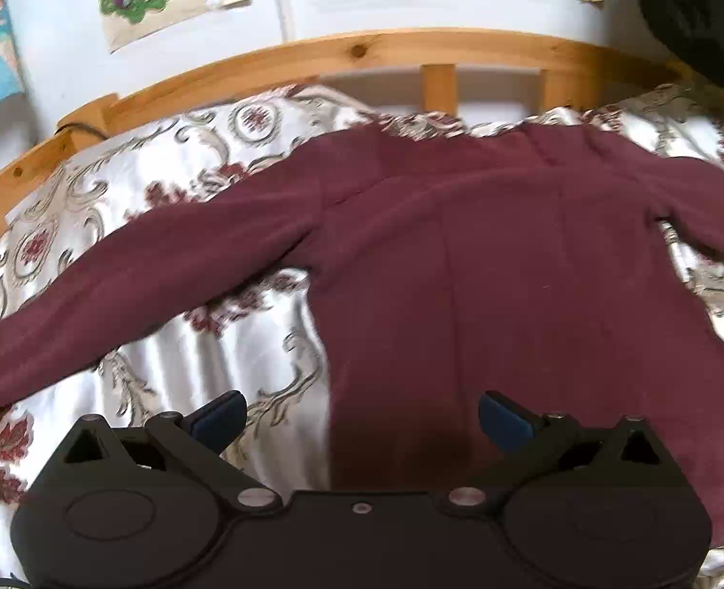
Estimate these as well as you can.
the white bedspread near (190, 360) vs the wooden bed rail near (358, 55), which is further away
wooden bed rail

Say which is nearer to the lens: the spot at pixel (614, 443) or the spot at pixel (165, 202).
spot at pixel (614, 443)

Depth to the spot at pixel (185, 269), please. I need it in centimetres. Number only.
24.3

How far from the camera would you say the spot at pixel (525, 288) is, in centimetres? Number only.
24.4

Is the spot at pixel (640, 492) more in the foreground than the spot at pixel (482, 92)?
Yes

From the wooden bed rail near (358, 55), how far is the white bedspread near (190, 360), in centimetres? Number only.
41.5

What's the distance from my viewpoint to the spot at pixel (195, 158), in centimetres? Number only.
32.4

